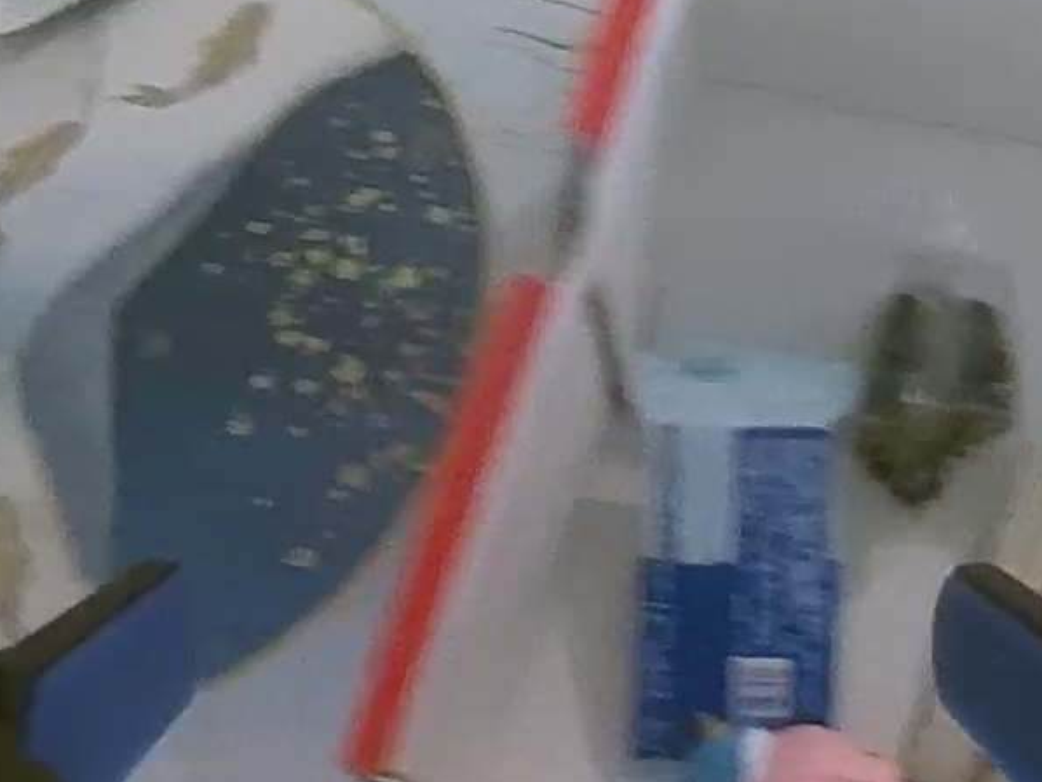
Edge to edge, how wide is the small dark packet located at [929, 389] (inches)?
1.3 in

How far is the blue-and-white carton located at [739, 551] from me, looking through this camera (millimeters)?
253 mm

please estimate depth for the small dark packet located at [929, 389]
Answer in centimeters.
25.8 cm

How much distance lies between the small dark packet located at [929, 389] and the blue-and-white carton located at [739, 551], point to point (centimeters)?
5.1 cm

